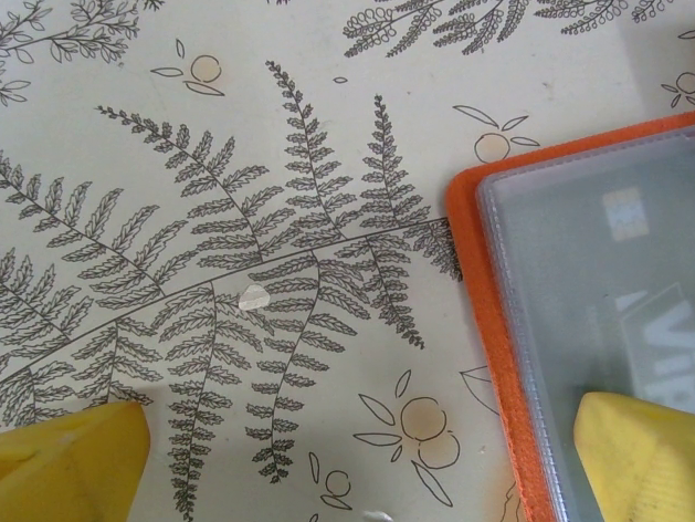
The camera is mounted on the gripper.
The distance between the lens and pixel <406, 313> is 0.102 m.
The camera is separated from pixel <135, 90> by 0.107 m.
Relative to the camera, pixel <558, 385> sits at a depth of 0.098 m.
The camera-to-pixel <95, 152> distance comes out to 0.106 m.
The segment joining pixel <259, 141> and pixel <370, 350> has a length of 0.057 m.
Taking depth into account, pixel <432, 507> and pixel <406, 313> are 0.045 m apart.
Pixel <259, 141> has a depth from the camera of 0.106 m.
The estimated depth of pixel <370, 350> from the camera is 0.101 m.
